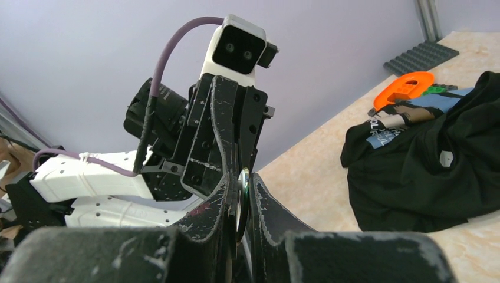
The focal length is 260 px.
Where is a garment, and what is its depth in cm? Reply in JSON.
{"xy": [424, 179], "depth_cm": 36.6}
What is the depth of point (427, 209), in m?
0.357
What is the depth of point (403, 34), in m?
0.723
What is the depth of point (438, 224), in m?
0.360
